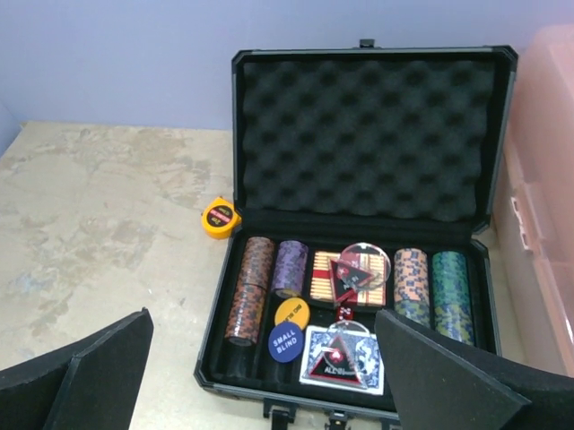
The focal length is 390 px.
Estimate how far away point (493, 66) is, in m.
0.43
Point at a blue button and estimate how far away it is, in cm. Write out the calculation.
Location: (285, 339)
Endpoints: (286, 322), (286, 362)
Apparent size = 362 - 322 = 40 px
Real size ≈ 4.6 cm
Depth = focal length · real size / apparent size = 390 · 4.6 / 40 = 44.8 cm
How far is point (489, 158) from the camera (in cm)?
45.6
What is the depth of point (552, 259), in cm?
38.0
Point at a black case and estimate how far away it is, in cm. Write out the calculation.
Location: (369, 124)
Endpoints: (236, 228), (478, 242)
Apparent size = √((478 - 236)² + (242 - 228)²) = 242 px
Real size ≈ 30.7 cm
Depth = focal length · real size / apparent size = 390 · 30.7 / 242 = 49.5 cm
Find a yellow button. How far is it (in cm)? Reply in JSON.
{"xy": [292, 311], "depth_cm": 48.1}
